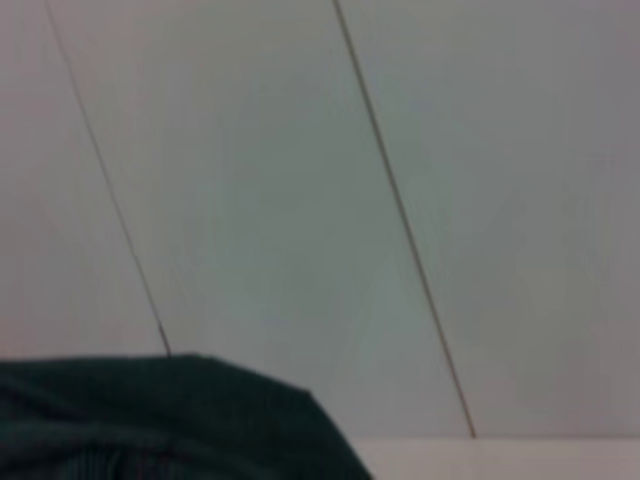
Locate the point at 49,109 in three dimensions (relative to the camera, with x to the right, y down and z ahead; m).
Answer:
(-0.320, -0.154, 0.707)

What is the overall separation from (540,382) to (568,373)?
22mm

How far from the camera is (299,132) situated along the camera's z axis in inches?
20.17

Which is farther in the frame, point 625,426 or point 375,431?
point 375,431

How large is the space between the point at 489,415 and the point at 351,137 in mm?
245

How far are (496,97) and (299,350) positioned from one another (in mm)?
297

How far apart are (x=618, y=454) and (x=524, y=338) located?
9.5 centimetres

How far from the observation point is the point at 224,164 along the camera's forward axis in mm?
571

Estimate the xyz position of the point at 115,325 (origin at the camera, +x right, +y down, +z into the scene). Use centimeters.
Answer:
(-25.6, 10.1, 74.0)

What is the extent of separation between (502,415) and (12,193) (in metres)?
0.667

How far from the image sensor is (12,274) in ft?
2.794

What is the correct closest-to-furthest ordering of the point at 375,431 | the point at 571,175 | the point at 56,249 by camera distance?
1. the point at 571,175
2. the point at 375,431
3. the point at 56,249

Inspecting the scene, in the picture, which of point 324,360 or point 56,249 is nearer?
point 324,360

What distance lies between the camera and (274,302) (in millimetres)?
581

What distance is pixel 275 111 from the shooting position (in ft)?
1.711

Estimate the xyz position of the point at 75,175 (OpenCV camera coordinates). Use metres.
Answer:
(-0.292, -0.078, 0.710)

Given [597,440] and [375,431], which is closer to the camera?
[597,440]

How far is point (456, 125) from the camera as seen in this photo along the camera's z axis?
43.0 cm

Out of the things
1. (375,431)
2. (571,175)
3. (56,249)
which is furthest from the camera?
(56,249)

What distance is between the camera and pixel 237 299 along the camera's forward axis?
1.997 ft

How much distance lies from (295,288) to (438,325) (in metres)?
0.143

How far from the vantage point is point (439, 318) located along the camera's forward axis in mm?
481

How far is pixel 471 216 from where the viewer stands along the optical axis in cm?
44.2
